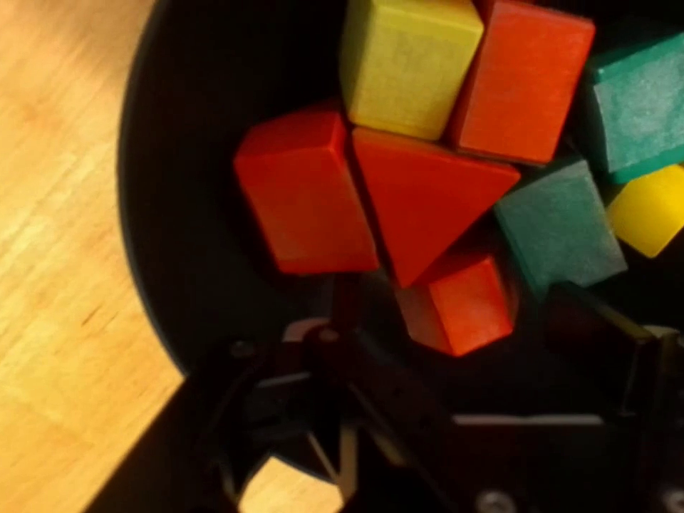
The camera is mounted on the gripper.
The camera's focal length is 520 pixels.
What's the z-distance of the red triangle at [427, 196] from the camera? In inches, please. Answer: 5.3 inches
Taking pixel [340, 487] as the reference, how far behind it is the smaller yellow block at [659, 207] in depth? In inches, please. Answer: 1.5 inches
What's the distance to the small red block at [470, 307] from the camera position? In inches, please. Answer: 5.9 inches
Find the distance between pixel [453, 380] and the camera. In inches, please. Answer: 6.7 inches
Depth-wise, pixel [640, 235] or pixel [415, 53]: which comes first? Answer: Pixel [415, 53]
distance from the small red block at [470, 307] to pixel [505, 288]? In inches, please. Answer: 0.5 inches
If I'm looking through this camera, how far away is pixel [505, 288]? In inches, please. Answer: 6.0 inches
